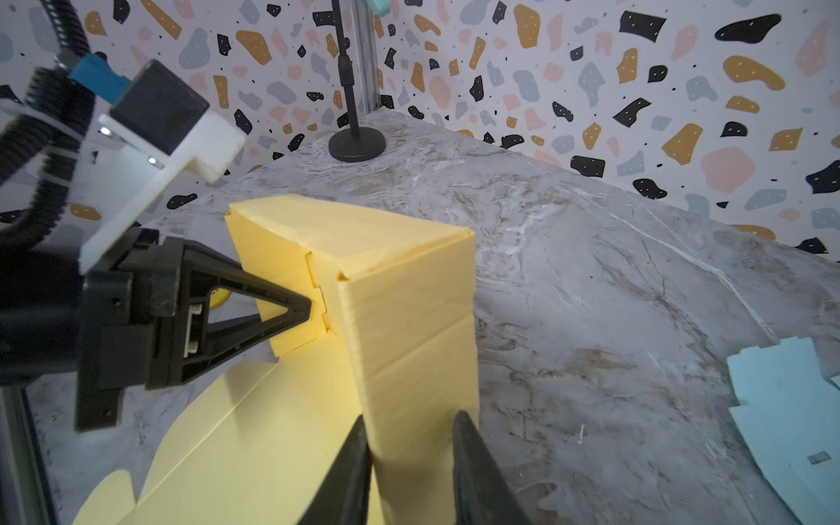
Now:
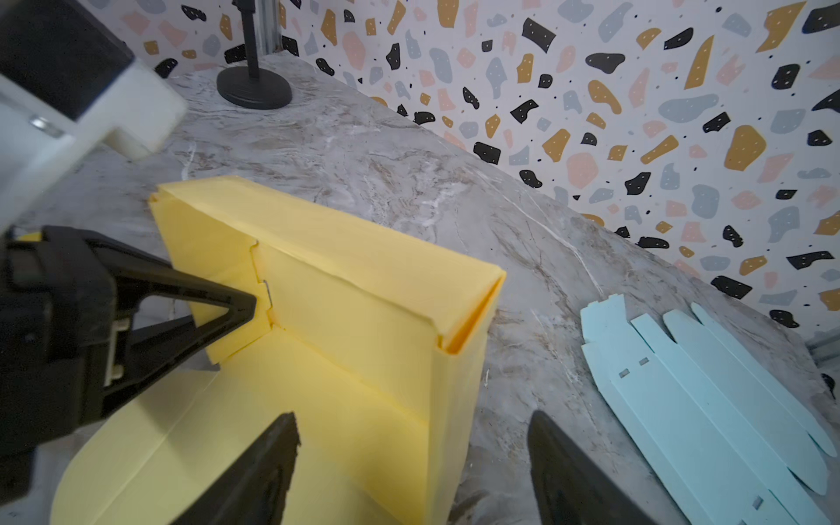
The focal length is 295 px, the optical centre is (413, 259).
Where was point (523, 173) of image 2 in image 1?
[638, 184]
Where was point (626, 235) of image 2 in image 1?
[820, 250]
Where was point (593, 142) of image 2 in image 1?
[742, 132]
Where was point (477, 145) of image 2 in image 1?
[574, 159]
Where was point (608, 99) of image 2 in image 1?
[759, 74]
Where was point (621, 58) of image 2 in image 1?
[774, 19]
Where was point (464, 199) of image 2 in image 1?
[557, 221]
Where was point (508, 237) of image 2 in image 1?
[615, 262]
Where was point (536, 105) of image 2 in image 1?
[647, 103]
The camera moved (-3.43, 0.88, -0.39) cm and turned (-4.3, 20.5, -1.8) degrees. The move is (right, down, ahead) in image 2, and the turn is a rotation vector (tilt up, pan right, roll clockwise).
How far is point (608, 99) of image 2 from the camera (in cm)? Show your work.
Match in image 1: (759, 74)
Lens distortion: small, but non-square pixels can throw off triangulation
Depth ~ 47.2 cm
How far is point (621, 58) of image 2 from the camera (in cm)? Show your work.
Match in image 1: (774, 19)
Lens distortion: small, but non-square pixels can throw off triangulation
Depth ~ 43.9 cm
